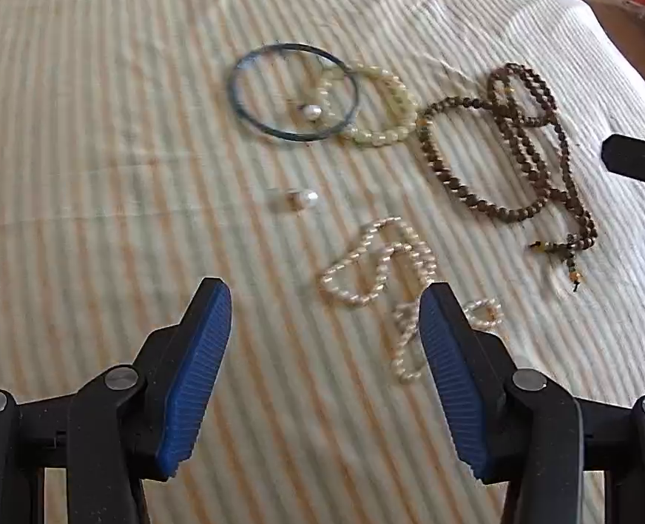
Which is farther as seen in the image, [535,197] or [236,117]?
[535,197]

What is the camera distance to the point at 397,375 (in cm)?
18.7

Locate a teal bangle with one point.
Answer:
[294, 89]

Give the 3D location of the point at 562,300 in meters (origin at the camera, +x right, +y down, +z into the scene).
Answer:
(0.129, 0.025, 0.224)

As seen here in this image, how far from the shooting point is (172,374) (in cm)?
8.5

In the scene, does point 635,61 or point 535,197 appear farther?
point 635,61

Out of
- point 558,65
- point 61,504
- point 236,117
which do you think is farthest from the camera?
point 558,65

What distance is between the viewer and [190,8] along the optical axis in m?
0.241

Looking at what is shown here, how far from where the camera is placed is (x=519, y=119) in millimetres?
256

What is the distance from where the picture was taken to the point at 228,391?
0.551ft

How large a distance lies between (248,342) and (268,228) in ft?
0.168

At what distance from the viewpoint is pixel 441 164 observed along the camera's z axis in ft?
0.765

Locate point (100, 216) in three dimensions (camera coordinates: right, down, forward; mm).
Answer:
(-95, -16, 179)

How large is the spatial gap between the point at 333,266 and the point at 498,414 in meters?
0.130

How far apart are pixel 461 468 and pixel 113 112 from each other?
230 millimetres

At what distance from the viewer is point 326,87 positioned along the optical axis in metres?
0.234

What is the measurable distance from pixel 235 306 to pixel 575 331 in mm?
174

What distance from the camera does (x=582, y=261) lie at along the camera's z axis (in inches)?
9.40
